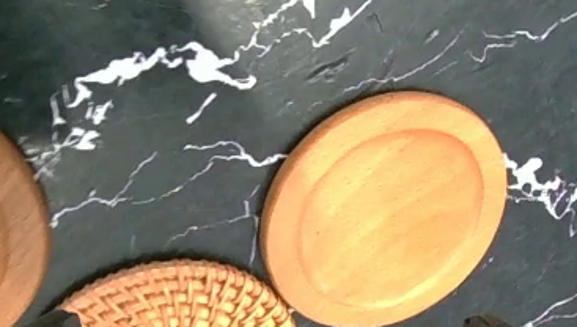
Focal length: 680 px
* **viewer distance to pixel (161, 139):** 20.0 centimeters
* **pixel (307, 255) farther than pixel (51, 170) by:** 3.2 centimeters
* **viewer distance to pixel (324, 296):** 23.5 centimeters
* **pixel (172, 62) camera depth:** 19.2 centimeters
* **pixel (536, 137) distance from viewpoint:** 24.5 centimeters
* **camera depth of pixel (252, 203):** 21.9 centimeters
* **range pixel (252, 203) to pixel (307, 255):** 2.6 centimeters
